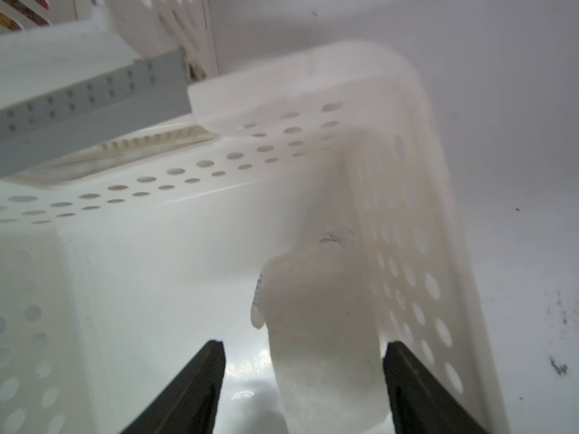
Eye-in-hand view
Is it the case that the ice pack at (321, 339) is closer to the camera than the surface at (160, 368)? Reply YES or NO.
YES
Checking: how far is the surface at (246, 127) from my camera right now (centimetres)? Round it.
9 cm
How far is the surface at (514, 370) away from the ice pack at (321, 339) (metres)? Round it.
0.14 m
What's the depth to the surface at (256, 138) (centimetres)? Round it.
10 cm
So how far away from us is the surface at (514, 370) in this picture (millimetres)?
144 mm
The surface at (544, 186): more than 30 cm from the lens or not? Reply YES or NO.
NO
